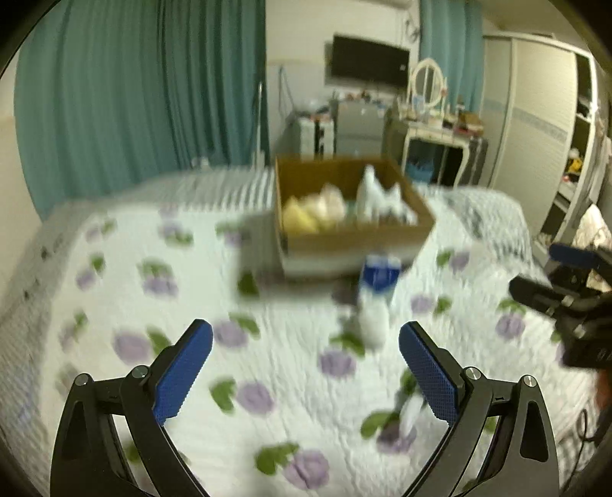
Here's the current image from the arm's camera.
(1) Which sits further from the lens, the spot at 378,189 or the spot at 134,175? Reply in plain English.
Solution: It's the spot at 134,175.
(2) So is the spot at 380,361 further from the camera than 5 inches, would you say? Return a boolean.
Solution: true
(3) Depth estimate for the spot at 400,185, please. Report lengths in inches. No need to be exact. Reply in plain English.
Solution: Around 15 inches.
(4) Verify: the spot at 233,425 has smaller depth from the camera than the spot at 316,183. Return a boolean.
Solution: true
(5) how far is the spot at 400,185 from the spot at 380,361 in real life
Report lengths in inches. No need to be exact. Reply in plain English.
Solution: Somewhere around 11 inches.
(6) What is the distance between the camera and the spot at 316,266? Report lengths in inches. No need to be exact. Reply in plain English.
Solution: That's 12 inches.
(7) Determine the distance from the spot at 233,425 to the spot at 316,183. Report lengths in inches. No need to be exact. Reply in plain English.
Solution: About 15 inches.
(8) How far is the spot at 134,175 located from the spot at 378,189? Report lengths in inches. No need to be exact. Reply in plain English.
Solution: Just about 62 inches.
